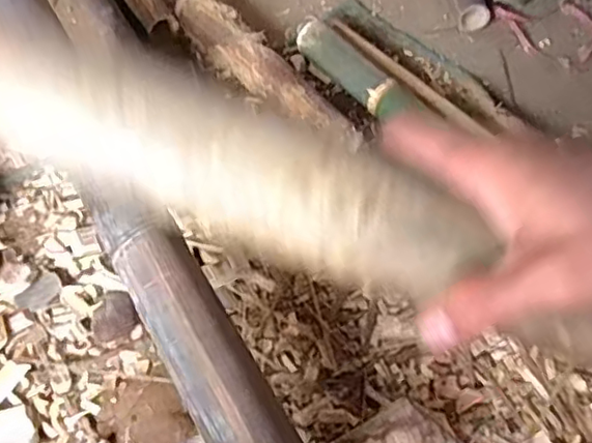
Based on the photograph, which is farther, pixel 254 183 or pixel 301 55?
pixel 301 55

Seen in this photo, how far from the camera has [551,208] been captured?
253 mm

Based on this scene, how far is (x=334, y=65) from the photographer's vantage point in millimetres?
885

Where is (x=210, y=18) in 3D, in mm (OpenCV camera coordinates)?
(-119, -286, 883)

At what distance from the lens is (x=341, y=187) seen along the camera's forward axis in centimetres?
27.3

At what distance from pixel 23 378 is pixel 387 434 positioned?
0.361 m

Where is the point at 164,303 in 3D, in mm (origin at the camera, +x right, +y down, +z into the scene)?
(-115, 71, 575)

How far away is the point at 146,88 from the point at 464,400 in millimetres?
524

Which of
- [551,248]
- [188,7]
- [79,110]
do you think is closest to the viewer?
[551,248]

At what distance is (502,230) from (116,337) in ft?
1.687

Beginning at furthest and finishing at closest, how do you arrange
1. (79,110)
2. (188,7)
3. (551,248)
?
(188,7)
(79,110)
(551,248)

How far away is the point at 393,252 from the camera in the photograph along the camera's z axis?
0.916 ft

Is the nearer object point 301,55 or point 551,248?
point 551,248

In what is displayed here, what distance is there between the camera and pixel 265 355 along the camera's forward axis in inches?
27.12

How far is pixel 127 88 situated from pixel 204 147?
0.042m

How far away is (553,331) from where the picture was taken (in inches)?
11.08

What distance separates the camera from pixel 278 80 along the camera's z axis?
83.9 cm

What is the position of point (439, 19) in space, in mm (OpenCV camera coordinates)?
(228, -324, 999)

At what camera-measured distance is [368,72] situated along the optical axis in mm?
868

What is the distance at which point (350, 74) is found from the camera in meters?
0.876

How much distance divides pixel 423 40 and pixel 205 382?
0.651 meters

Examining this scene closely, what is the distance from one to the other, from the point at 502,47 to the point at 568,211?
793mm
